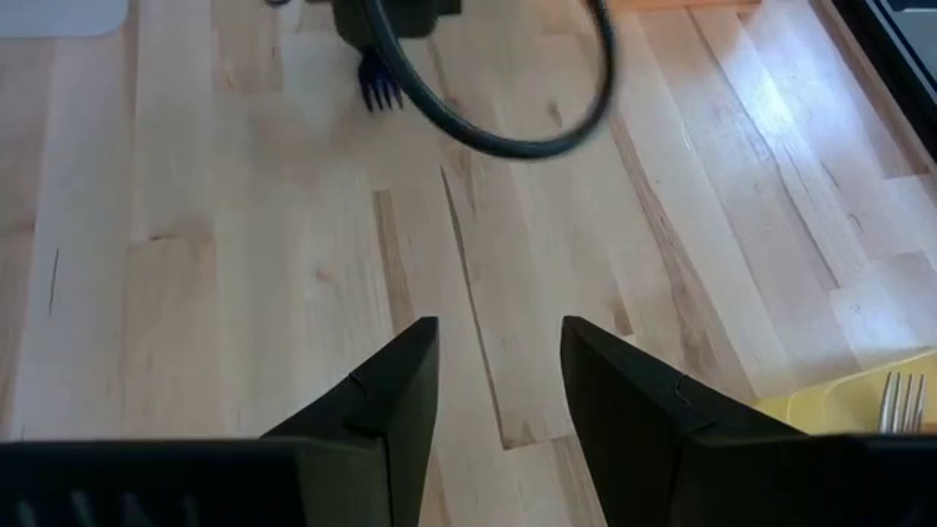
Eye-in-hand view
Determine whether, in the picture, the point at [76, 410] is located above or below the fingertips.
Below

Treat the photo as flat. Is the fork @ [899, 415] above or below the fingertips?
Below

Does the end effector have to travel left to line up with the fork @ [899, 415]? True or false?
False

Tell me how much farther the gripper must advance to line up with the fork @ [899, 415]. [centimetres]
12.3 cm

